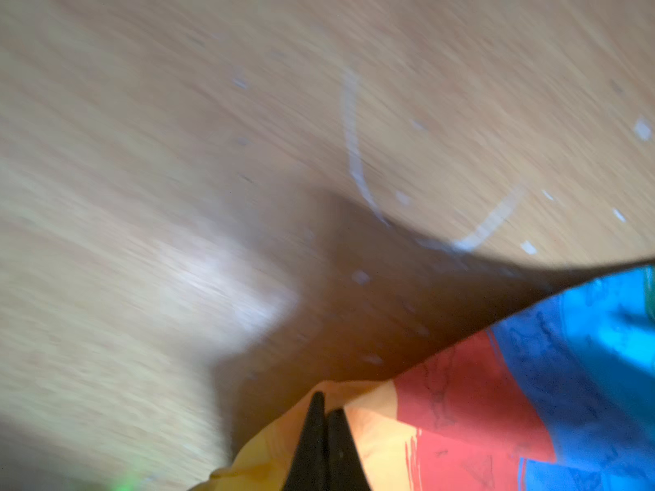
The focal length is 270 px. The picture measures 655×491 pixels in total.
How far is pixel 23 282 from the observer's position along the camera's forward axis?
12.5cm

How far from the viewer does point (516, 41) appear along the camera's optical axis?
121 millimetres

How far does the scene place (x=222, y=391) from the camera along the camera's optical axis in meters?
0.150

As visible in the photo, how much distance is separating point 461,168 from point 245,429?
6.88 inches

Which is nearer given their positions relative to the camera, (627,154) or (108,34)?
(108,34)

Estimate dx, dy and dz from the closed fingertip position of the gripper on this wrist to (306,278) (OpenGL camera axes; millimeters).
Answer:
(-6, 35, -42)

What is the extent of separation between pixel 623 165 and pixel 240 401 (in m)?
0.228

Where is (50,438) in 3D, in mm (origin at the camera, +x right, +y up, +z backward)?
(-157, -102, -147)

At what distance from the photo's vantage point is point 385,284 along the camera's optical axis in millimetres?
143

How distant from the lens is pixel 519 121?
5.11 inches

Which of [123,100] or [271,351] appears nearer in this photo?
[123,100]

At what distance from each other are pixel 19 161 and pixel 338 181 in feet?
0.449

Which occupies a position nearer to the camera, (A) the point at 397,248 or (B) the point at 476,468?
(A) the point at 397,248

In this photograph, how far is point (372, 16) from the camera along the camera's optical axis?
11.2cm

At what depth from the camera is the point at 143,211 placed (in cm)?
12.1

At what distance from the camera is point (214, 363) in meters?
0.146

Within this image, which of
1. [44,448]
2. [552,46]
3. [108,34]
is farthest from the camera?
[44,448]

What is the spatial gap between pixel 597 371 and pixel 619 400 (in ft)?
0.071

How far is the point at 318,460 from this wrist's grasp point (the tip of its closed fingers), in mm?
32

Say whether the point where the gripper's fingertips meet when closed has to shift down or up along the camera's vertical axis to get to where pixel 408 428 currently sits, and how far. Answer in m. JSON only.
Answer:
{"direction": "down", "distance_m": 0.041}

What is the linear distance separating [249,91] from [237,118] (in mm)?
11

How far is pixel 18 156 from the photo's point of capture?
0.109 meters

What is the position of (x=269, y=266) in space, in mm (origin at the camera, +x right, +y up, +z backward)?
(-29, -10, -134)

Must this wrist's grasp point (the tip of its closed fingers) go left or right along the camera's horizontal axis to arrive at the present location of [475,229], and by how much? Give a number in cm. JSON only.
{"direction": "right", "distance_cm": 7.8}

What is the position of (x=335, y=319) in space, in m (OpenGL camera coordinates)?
(0.004, -0.037, -0.145)

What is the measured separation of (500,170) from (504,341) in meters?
0.082

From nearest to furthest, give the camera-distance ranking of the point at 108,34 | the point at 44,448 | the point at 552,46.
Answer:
the point at 108,34, the point at 552,46, the point at 44,448
